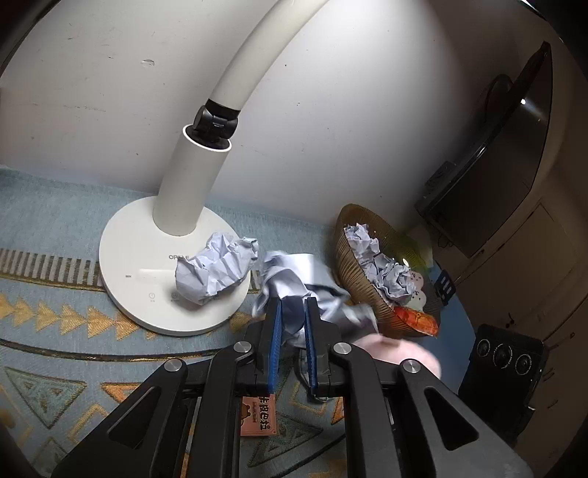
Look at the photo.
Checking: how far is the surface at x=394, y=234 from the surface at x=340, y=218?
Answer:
21.7 cm
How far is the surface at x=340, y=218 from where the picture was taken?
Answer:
35.0 cm
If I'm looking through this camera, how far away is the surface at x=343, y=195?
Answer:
40.0 cm
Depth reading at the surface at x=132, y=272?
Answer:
16.7 cm
